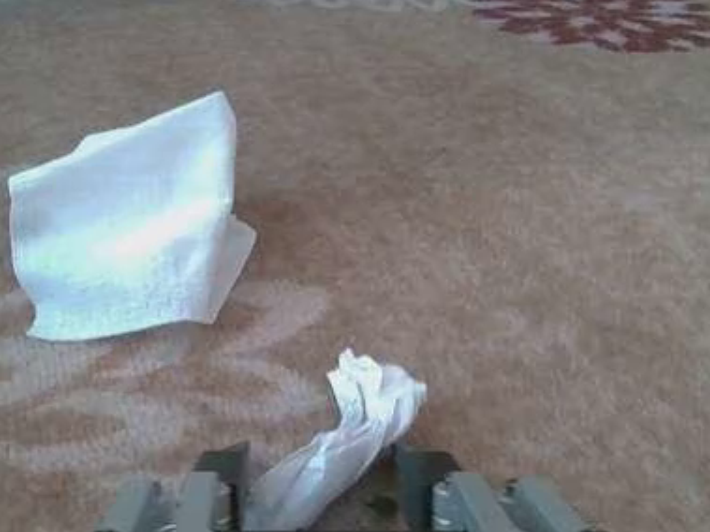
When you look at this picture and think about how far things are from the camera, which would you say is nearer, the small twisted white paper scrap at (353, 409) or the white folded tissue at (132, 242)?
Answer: I'd say the small twisted white paper scrap.
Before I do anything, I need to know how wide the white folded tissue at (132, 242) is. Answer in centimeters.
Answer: I'd estimate 8.8 centimeters.
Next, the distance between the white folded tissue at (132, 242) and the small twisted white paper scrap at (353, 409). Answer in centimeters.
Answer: It's about 11.4 centimeters.
